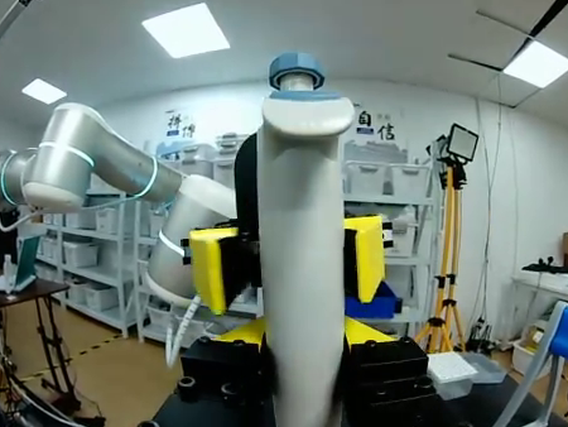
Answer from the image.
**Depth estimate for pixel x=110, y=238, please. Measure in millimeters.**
2050 mm

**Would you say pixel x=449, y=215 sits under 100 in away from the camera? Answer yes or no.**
yes

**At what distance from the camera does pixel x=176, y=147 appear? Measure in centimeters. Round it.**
261 cm

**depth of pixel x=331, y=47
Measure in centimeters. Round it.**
191 cm

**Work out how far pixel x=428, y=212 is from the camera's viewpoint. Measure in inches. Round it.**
75 in

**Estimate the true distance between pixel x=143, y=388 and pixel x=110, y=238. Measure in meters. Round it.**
1.34 m

